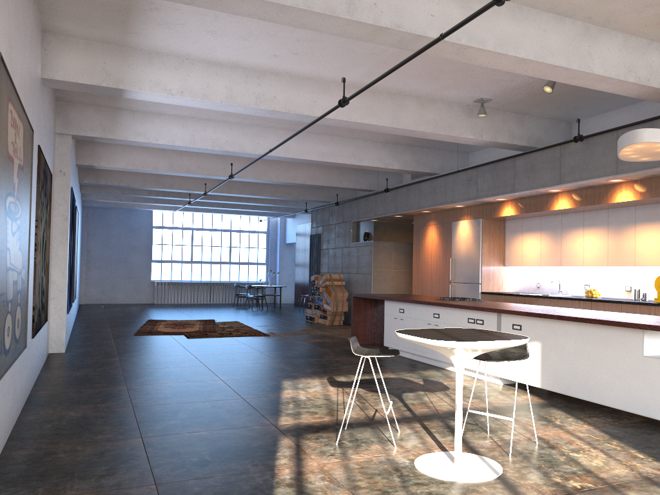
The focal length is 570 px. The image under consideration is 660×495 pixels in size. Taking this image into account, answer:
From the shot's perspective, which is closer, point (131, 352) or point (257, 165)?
point (131, 352)

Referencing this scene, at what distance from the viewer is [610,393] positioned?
5581 mm

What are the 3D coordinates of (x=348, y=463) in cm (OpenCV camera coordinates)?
(-4, 146, 411)

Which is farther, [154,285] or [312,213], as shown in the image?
[154,285]

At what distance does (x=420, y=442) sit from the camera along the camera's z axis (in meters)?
4.64

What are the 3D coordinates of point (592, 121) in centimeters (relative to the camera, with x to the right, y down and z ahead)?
(386, -224, 924)

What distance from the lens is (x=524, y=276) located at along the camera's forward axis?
1092 centimetres

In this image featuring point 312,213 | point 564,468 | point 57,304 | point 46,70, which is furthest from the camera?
point 312,213

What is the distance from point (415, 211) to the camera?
1245cm

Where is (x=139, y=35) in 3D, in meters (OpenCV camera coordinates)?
(-2.40, -2.51, 6.36)

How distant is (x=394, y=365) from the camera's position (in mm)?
8444

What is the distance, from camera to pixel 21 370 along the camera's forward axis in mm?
5329

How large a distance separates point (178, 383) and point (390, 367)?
9.81ft

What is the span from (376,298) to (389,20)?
574 cm

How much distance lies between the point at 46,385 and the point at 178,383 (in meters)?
1.47

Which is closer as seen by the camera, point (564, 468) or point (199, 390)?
point (564, 468)

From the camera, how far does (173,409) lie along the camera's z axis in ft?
18.2

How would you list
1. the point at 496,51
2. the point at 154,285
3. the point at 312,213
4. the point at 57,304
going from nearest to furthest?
the point at 496,51, the point at 57,304, the point at 312,213, the point at 154,285

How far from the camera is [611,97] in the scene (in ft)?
26.9

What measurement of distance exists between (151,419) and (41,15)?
428 cm

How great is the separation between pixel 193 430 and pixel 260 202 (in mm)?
13682

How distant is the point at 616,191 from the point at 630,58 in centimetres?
246

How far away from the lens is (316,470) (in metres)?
3.94
